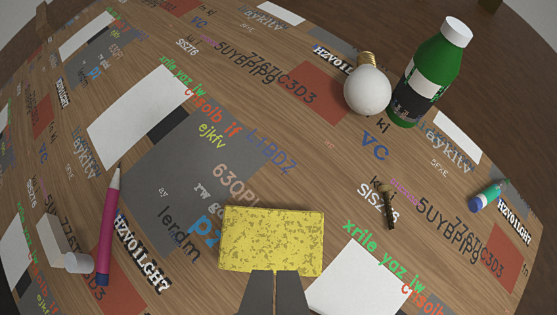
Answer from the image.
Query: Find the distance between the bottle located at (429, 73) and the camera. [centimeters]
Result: Roughly 19.4 cm.
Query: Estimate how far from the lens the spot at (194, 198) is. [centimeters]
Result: About 24.2 cm from the camera.
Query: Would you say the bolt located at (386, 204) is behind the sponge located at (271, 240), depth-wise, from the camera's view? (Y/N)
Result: Y
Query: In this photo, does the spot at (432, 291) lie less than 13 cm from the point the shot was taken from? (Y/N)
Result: N
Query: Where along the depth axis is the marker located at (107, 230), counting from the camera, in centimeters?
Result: Depth: 21.1 cm.
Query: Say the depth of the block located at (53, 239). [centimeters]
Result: Maybe 19.1 cm.
